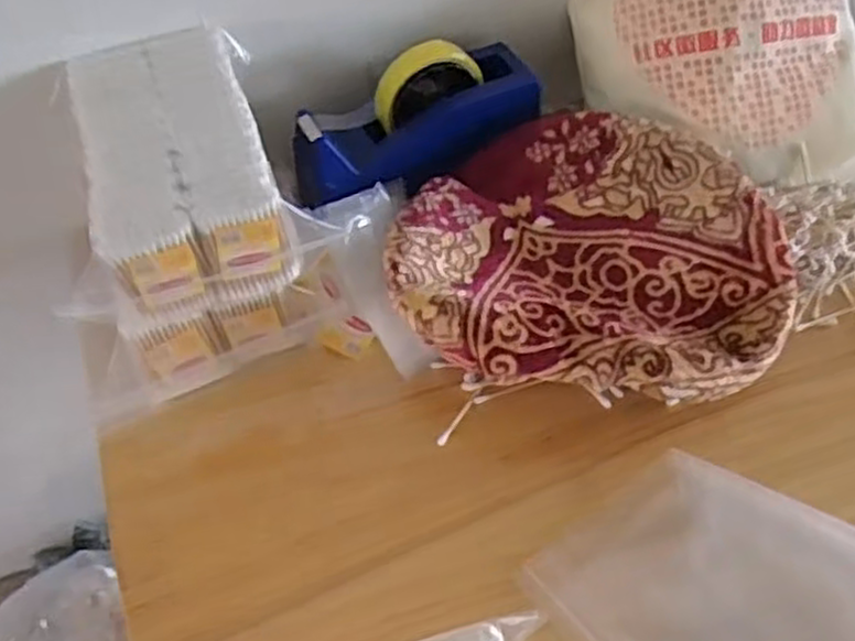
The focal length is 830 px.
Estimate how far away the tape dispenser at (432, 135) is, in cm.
67.3
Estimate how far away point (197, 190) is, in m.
0.55
